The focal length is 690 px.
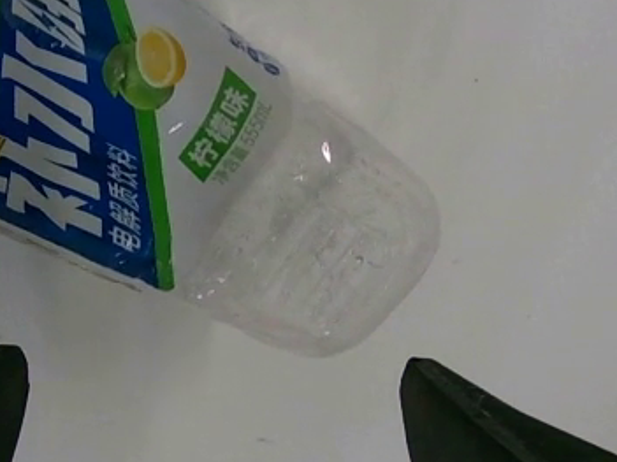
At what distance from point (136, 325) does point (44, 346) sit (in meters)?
0.03

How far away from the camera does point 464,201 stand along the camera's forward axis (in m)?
0.28

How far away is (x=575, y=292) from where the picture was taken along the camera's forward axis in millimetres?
337

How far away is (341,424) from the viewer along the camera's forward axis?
0.32 metres

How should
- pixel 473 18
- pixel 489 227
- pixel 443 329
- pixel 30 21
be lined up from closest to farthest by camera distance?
pixel 30 21
pixel 473 18
pixel 489 227
pixel 443 329

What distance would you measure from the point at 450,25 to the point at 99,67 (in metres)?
0.14

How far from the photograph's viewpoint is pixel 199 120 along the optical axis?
139 mm

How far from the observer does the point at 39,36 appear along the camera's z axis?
11.8 centimetres

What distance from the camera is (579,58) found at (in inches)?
10.30

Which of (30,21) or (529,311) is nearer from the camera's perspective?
(30,21)

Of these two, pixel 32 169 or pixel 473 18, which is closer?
pixel 32 169

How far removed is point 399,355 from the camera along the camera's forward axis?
309mm

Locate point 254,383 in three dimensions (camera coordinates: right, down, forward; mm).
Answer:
(-23, 63, 282)

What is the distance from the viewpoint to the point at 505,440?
0.10 m

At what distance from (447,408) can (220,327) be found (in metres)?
0.15

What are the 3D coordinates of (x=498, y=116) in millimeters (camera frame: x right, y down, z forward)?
(67, -40, 260)

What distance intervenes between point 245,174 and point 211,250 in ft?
0.07

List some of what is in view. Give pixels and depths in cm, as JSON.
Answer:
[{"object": "blue-labelled bottle", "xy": [88, 125], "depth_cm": 12.9}]
